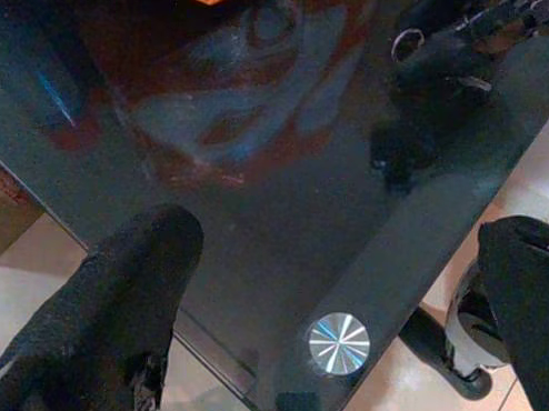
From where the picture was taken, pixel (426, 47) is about 0.251 m away.
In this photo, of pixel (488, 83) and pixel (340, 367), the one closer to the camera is pixel (340, 367).
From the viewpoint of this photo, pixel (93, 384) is 0.063 m away.
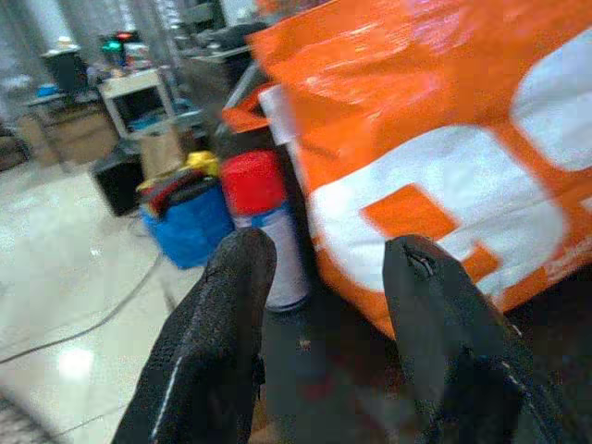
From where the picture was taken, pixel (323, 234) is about 0.366 m away.
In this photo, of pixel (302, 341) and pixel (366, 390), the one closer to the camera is pixel (366, 390).
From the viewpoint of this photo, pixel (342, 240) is 0.339 m away.
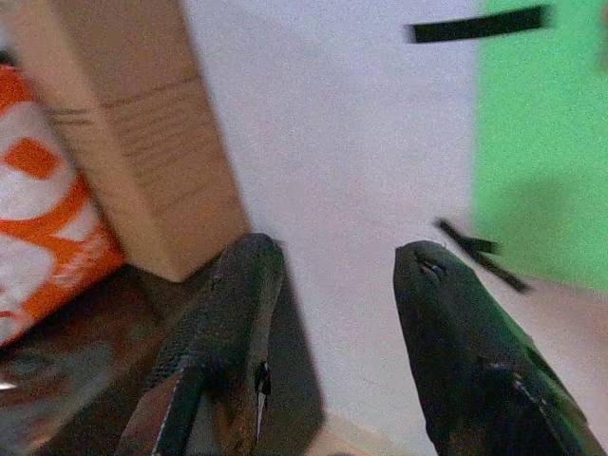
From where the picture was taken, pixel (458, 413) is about 0.066 m away.
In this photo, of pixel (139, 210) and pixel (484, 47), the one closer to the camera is pixel (484, 47).
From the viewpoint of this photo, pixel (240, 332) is 0.064 m away.
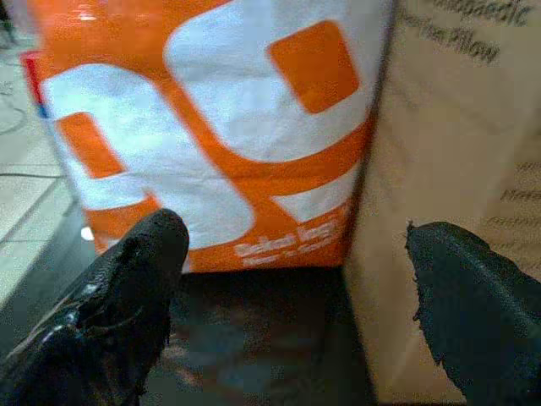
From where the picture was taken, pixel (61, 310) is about 0.059 m away.
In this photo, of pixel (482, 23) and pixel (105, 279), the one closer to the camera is pixel (105, 279).
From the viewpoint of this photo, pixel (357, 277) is 0.317 m away.
